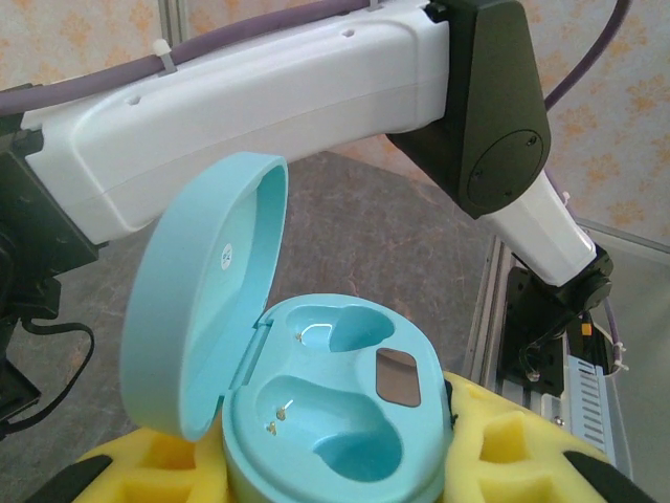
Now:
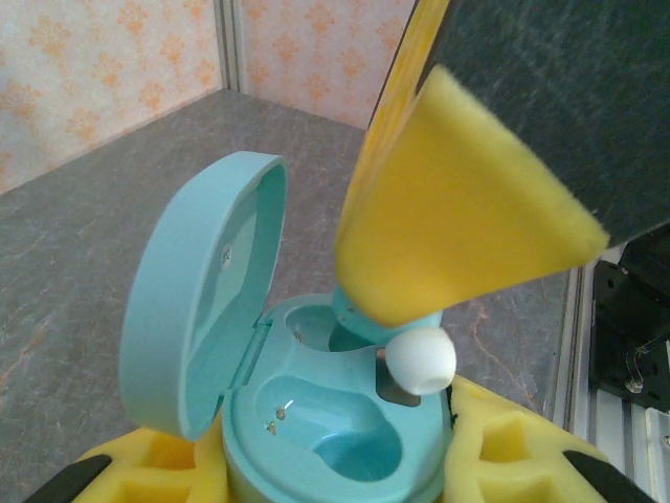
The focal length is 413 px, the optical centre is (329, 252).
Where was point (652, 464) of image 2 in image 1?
hidden
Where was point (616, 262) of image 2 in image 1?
[526, 268]
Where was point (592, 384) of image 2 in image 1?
[499, 375]
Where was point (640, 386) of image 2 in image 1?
[537, 375]
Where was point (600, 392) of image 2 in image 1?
[505, 382]
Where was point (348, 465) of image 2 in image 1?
moved
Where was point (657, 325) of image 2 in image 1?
[553, 321]
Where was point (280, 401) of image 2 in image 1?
moved
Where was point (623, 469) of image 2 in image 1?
hidden
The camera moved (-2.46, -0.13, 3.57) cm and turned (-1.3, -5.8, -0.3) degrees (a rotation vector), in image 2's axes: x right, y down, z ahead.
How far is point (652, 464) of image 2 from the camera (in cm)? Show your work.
In image 1: hidden, so can't triangulate
Depth: about 34.8 cm
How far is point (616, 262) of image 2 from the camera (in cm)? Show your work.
In image 1: (526, 268)
Lens distortion: small
Without the rotation = (526, 268) rotated by (1.3, 5.8, 0.3) degrees = (580, 260)
Disparity in x = 580 - 616 = -36 px
Pixels from centre = 580 - 329 = 251 px
Depth = (focal length * move right - pixels from centre * move ahead) / disparity = (413 * (-2.46) - 251 * 3.57) / (-36) = (-1015.98 - 896.07) / (-36) = -1912.05 / (-36) = 53.1 cm
